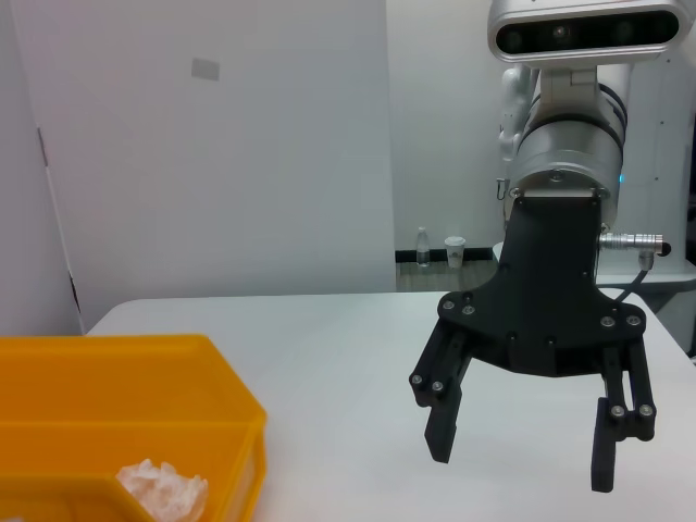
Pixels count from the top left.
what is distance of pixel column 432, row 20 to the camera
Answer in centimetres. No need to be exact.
245 centimetres

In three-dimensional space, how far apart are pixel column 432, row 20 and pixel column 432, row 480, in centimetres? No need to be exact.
226 centimetres

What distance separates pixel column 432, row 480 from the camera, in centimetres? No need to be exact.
46 centimetres

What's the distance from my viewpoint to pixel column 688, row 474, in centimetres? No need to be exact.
45 centimetres

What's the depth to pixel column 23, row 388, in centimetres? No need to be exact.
44 centimetres

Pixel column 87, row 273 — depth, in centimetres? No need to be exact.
81 centimetres

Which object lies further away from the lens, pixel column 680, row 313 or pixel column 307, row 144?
Pixel column 680, row 313

